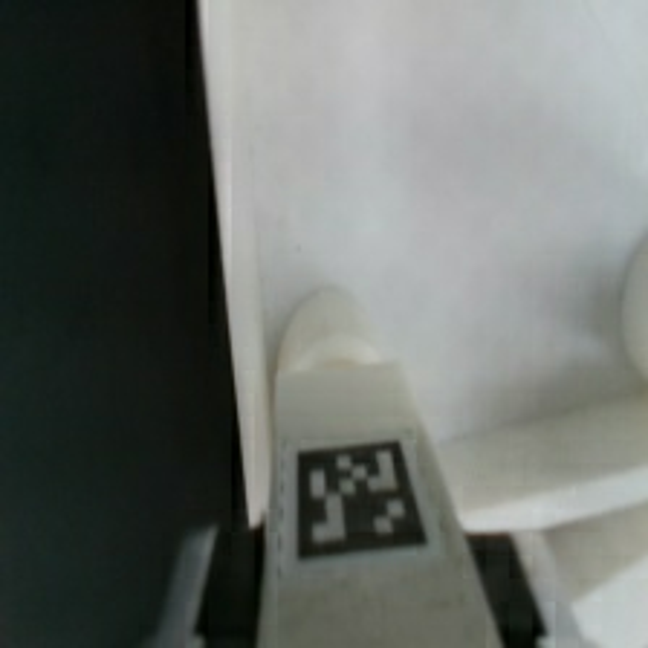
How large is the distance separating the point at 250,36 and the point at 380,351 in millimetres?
66

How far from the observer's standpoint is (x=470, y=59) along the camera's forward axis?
0.134m

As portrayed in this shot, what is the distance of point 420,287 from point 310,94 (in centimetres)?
4.8

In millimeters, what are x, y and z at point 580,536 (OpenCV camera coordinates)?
(83, 40, 151)

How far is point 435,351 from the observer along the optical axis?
0.484 ft

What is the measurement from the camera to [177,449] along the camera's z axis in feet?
0.489

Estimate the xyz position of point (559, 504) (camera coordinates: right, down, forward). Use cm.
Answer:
(6.6, 3.0, 13.1)

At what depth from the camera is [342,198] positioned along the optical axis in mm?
137

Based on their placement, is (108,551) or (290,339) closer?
(290,339)

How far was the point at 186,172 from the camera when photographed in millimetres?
134

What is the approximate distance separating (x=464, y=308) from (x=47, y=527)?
0.141m

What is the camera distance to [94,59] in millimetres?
127

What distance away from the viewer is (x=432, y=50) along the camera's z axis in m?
0.132

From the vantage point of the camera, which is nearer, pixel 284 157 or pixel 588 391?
pixel 284 157

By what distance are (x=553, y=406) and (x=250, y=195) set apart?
108mm

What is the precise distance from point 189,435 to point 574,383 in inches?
5.04

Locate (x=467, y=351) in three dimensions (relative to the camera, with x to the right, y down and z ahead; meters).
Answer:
(0.045, 0.006, 0.149)

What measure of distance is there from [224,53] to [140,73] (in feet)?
0.119

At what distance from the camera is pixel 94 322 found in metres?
0.139

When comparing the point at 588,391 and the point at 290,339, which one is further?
the point at 588,391

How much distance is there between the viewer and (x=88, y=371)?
0.142 metres
